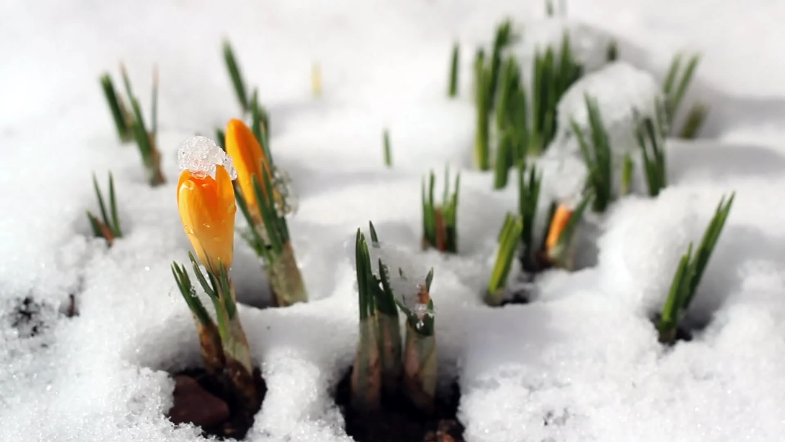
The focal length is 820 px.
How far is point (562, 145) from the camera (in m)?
0.44
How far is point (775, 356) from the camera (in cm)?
31.9
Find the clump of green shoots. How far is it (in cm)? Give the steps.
Pixel: (385, 339)
Endpoints: (371, 224), (417, 408)
Apparent size = sqrt((417 - 371)**2 + (408 - 224)**2) = 190 px
Physical size ~ 7.1 cm
Depth = focal length * physical size / apparent size = 820 * 7.1 / 190 = 30.6 cm
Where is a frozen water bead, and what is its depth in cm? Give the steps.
Pixel: (203, 156)
Endpoints: (178, 149), (236, 170)
Apparent size = sqrt((236 - 178)**2 + (170 - 149)**2) = 62 px
Physical size ~ 1.9 cm
Depth = focal length * physical size / apparent size = 820 * 1.9 / 62 = 25.1 cm
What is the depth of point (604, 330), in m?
0.33
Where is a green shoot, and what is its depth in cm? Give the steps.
Pixel: (367, 334)
Endpoints: (358, 229), (367, 410)
Apparent size = sqrt((367 - 358)**2 + (410 - 229)**2) = 181 px
Physical size ~ 6.7 cm
Depth = focal length * physical size / apparent size = 820 * 6.7 / 181 = 30.4 cm
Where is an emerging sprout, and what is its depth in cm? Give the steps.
Pixel: (219, 287)
Endpoints: (198, 171), (245, 407)
Apparent size = sqrt((245 - 198)**2 + (407 - 171)**2) = 241 px
Physical size ~ 8.2 cm
Depth = focal length * physical size / apparent size = 820 * 8.2 / 241 = 27.9 cm
